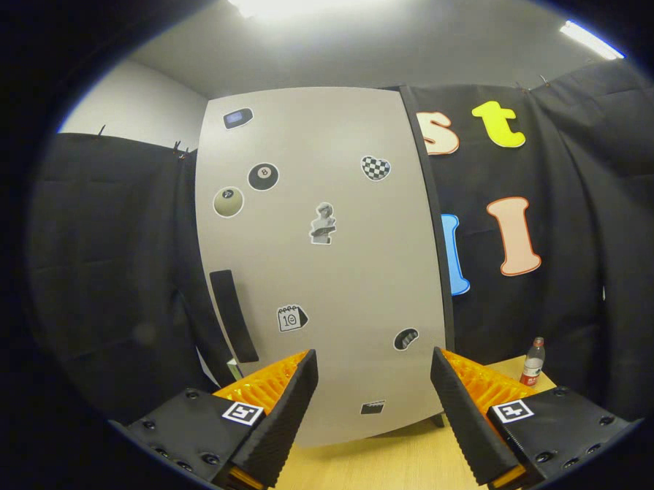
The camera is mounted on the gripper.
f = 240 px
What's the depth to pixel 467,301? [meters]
Roughly 0.676 meters.
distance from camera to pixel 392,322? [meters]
Roughly 0.321 meters.
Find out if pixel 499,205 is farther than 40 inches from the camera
No.
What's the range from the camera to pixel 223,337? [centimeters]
Roughly 87.4 centimeters.
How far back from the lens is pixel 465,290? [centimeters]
Roughly 67.8 centimeters.
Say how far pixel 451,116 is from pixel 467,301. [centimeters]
Roughly 80.9 centimeters.
